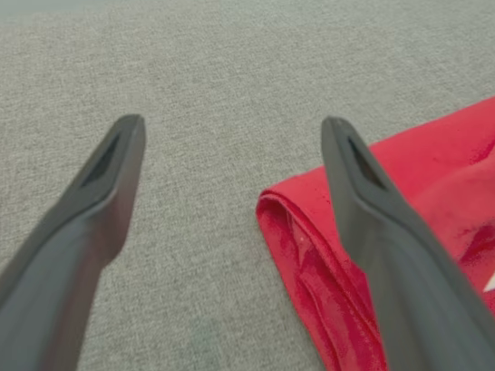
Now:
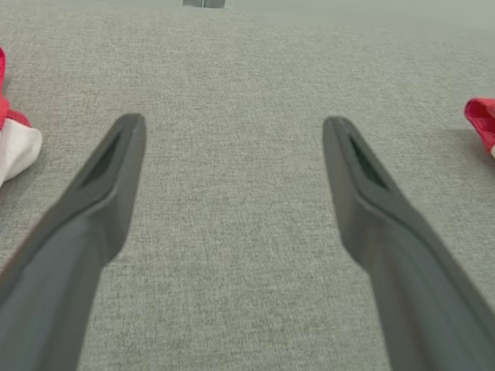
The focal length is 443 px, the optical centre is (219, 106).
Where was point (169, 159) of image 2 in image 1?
[152, 220]
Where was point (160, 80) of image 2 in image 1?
[122, 107]
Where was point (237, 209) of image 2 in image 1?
[254, 276]
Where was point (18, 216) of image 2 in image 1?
out of view
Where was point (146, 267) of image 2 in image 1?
out of view
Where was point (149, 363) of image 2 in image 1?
out of view
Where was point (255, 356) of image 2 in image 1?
out of view
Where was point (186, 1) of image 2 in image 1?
out of view
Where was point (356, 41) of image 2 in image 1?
out of view
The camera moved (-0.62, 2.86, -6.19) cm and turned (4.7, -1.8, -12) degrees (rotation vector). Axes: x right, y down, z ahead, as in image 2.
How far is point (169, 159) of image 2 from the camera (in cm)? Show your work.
Same point in image 1: (152, 220)
Lens distortion: small
Corrected for the turn = (152, 220) rotated by (-4.7, 1.8, 12) degrees = (138, 243)
Shift in y = 243 - 159 = 84 px
Pixels from centre = 243 - 106 = 137 px
Depth = (focal length × move down - pixels from centre × move ahead) / shift = (443 × 2.86 - 137 × (-6.19)) / 84 = (1266.98 - (-848.03)) / 84 = 2115.01 / 84 = 25.2 cm
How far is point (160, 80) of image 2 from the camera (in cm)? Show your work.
Same point in image 1: (122, 107)
Lens distortion: small
Corrected for the turn = (122, 107) rotated by (-4.7, 1.8, 12) degrees = (134, 124)
Shift in y = 124 - 80 = 44 px
Pixels from centre = 124 - 106 = 18 px
Depth = (focal length × move down - pixels from centre × move ahead) / shift = (443 × 2.86 - 18 × (-6.19)) / 44 = (1266.98 - (-111.42)) / 44 = 1378.4 / 44 = 31.3 cm
